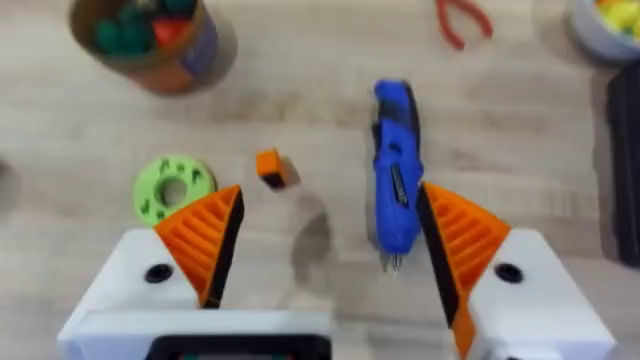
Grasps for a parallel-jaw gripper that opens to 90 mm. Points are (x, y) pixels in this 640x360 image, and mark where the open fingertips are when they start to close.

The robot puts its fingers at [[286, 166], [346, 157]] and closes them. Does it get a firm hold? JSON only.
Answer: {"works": false, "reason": "finger_hits_object"}

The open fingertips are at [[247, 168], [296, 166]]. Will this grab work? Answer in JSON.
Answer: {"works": true}

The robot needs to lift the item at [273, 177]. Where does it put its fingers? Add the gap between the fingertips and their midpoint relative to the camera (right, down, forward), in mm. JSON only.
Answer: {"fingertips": [[251, 172], [291, 164]], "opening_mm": 42, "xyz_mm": [-54, -6, 374]}

